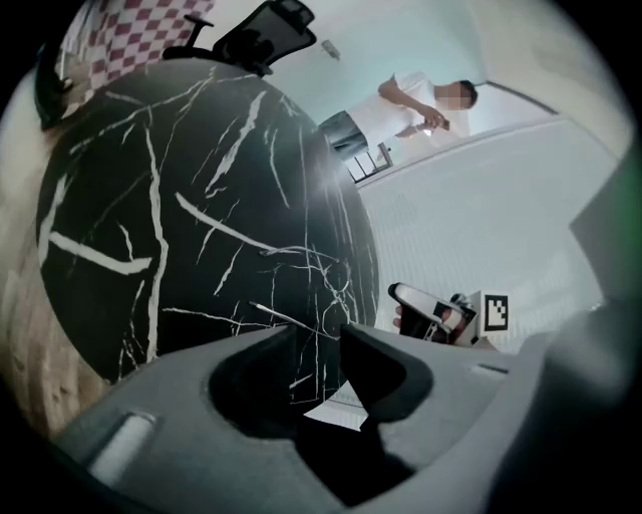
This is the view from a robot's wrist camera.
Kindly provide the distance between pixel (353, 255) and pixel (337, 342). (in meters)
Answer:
0.233 meters
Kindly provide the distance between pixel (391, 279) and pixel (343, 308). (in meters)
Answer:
0.397 meters
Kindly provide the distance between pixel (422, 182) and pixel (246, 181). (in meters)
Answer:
0.841 meters
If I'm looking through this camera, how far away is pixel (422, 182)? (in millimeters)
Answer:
664 millimeters
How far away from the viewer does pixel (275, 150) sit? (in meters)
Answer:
0.256 meters
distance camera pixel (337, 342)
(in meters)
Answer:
0.255 meters
